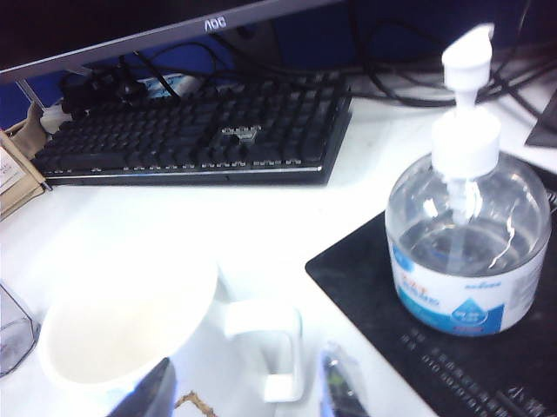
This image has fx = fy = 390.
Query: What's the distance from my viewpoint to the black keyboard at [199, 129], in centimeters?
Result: 44.9 cm.
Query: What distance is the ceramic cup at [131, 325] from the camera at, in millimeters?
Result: 210 mm.
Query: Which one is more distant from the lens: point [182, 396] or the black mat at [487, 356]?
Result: The black mat at [487, 356].
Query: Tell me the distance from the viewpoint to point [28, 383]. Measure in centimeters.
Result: 30.6 cm.
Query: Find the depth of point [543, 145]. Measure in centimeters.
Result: 35.1 cm.
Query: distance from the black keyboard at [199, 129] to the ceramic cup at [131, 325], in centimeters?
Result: 28.3 cm.
